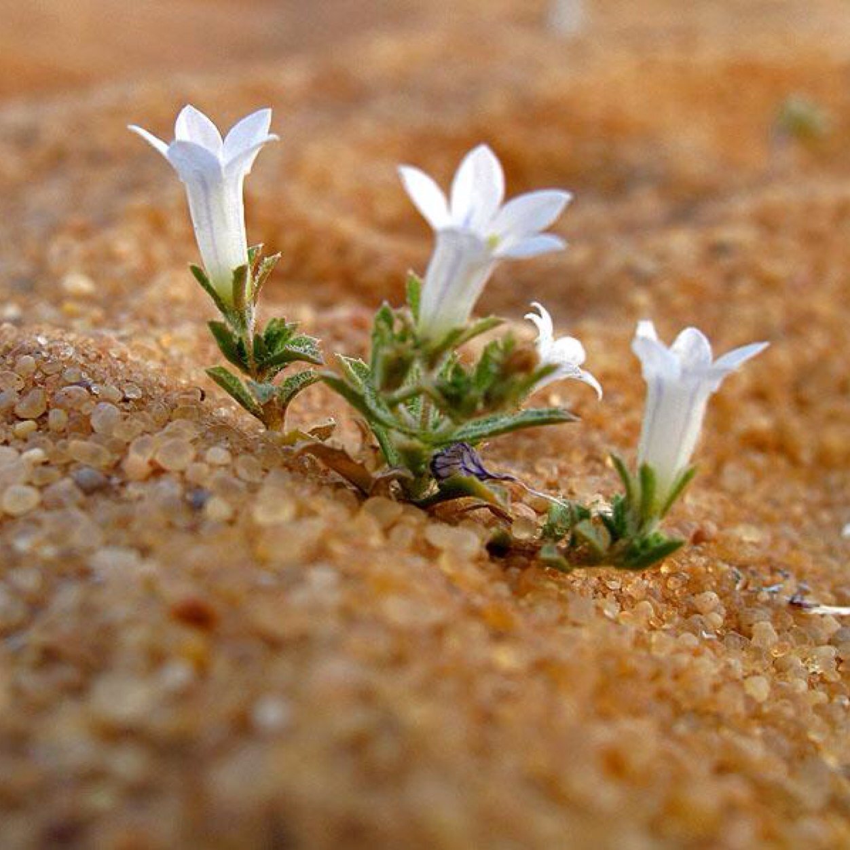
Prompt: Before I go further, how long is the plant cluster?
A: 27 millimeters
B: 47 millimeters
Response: A

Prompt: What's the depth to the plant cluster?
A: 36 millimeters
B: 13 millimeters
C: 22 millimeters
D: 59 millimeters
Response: D

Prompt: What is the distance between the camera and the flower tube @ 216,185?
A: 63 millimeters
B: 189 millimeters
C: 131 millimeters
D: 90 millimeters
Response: A

